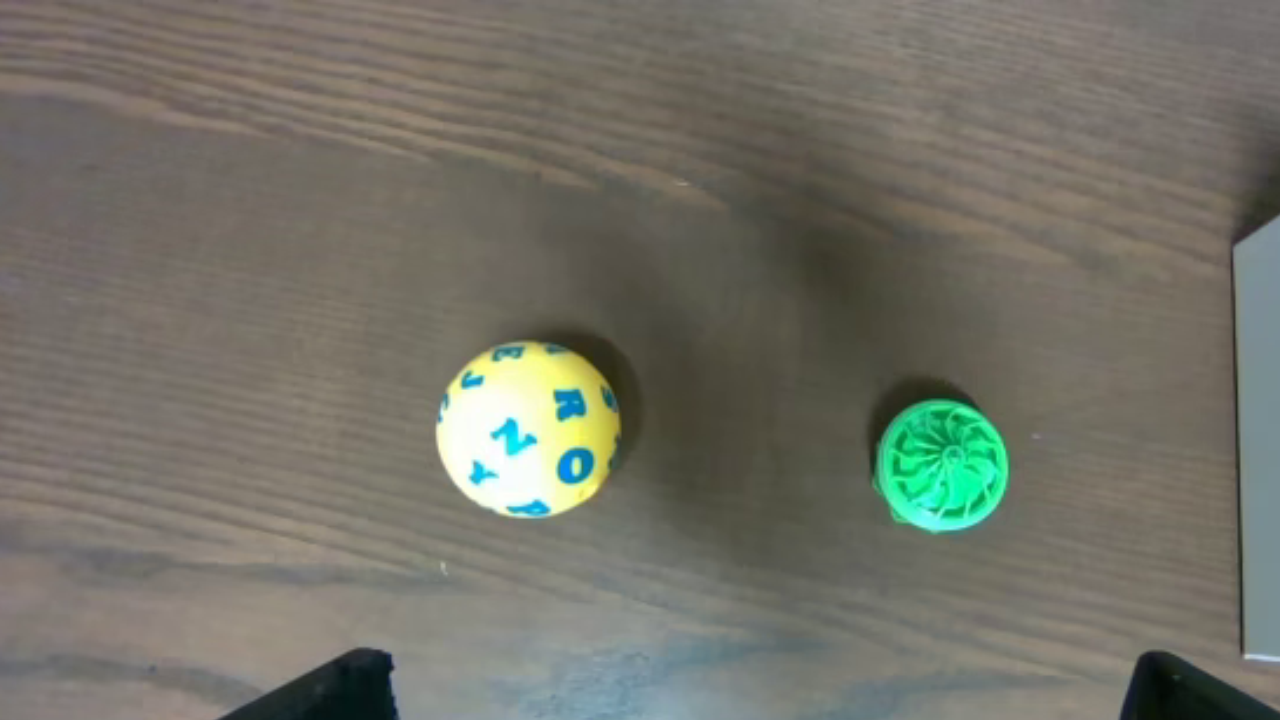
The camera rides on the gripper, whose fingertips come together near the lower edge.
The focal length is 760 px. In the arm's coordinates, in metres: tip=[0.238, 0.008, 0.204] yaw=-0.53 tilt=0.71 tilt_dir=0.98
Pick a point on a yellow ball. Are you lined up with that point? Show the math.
Yellow ball: at (526, 423)
Going straight down, the gripper lands at: (713, 641)
Error right in the picture ≈ -0.067 m
Error up in the picture ≈ 0.072 m
Picture right, in the arm's axes = (cos(yaw), sin(yaw)) = (cos(-0.53), sin(-0.53)) = (0.863, -0.506)
Picture up, in the arm's axes = (-sin(yaw), cos(yaw)) = (0.506, 0.863)
Move = error right × picture right + error up × picture up = -0.067 × (0.863, -0.506) + 0.072 × (0.506, 0.863) = (-0.021, 0.096) m
New position = tip + move = (0.238, 0.008) + (-0.021, 0.096) = (0.217, 0.104) m
Distance to move = √((-0.021)² + 0.096²) = 0.098 m
Lined up (within 0.02 m)? 0.098 ≥ 0.02, so no
